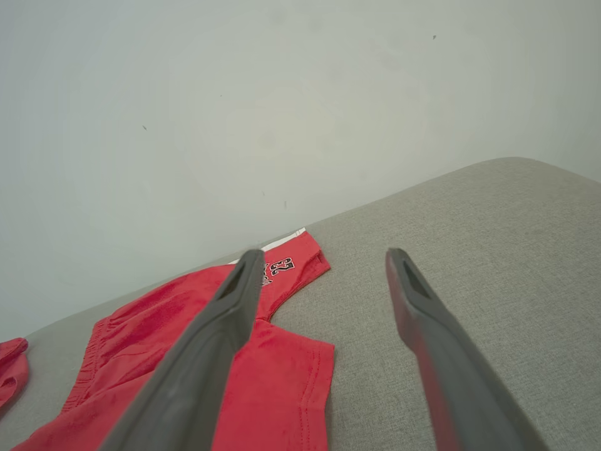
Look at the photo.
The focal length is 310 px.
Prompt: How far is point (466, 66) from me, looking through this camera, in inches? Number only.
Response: 21.6

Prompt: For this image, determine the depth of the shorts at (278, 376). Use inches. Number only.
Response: 10.0

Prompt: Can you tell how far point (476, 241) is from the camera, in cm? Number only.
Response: 31.4

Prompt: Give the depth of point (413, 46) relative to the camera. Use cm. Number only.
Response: 53.7

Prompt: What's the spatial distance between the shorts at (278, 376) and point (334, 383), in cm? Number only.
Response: 4.6

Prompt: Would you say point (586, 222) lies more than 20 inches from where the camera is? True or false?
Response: False.

